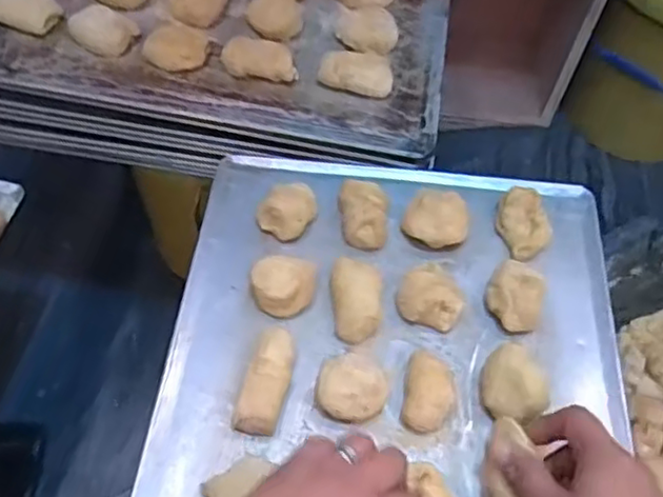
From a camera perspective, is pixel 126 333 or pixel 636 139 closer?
pixel 126 333

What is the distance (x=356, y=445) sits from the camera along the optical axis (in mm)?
377

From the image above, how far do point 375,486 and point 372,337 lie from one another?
16.8cm

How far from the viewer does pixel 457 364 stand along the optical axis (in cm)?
49.7

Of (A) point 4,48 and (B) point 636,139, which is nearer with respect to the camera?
(A) point 4,48

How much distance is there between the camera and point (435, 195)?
0.546 metres

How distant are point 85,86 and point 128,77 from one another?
0.134ft

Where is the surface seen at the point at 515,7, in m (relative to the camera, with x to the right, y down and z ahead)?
(0.294, -0.385, 1.080)

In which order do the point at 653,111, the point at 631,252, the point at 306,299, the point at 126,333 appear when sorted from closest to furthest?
1. the point at 306,299
2. the point at 631,252
3. the point at 126,333
4. the point at 653,111

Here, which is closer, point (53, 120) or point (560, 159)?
point (53, 120)

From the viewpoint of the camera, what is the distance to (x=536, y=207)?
1.800ft

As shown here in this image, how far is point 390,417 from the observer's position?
0.473m

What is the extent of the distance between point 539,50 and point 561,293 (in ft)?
2.243

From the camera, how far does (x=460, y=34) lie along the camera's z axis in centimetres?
110.0

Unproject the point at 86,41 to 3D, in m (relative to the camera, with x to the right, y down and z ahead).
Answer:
(-0.217, -0.184, 0.598)

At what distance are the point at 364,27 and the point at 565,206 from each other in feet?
0.830

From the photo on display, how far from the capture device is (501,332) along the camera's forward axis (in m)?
0.513

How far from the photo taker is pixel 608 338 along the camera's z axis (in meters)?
0.508

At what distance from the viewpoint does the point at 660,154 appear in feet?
3.751

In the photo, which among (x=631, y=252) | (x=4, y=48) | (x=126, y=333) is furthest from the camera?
(x=126, y=333)

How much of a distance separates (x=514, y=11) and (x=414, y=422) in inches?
32.79

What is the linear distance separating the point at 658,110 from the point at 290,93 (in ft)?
2.551

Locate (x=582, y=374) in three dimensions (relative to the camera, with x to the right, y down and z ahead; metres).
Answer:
(0.184, 0.092, 0.494)
